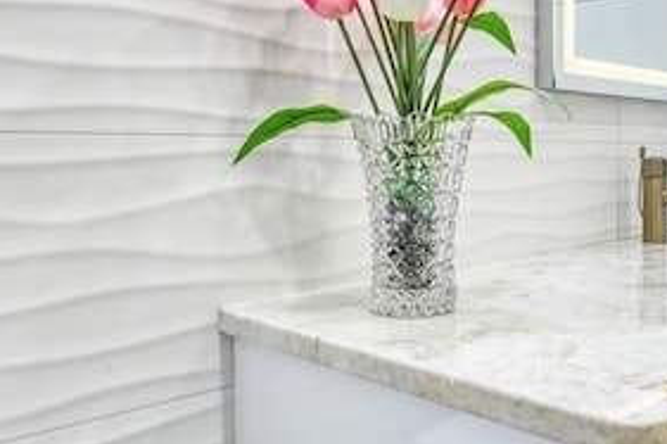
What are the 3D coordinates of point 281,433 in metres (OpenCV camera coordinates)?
(-0.05, 0.22, 0.86)

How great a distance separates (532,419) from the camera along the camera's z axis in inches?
22.9

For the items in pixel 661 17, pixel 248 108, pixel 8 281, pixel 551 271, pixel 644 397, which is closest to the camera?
pixel 644 397

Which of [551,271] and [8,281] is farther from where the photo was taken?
[551,271]

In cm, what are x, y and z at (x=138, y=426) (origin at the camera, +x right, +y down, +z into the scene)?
(-19, 21, 87)

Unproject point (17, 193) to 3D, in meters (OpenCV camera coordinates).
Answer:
(-0.28, -0.03, 0.78)

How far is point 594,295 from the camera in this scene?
3.07ft

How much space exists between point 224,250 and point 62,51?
0.27m

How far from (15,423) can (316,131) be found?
1.43 ft

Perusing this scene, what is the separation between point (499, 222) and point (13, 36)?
73 cm

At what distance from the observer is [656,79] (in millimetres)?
1500

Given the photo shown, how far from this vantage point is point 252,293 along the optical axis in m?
0.94

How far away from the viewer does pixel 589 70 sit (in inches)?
52.8

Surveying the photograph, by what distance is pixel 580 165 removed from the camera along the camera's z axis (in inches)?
53.6

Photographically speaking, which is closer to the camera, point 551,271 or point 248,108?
point 248,108

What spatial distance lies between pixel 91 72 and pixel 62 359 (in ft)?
0.91

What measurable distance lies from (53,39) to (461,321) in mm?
491

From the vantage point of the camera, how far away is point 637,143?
4.94ft

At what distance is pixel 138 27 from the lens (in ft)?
2.75

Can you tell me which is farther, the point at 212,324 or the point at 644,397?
the point at 212,324

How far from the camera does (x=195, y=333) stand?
905 millimetres

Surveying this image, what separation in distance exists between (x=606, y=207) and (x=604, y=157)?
0.31ft

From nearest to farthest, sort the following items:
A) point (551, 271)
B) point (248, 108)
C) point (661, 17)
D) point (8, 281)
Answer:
point (8, 281), point (248, 108), point (551, 271), point (661, 17)
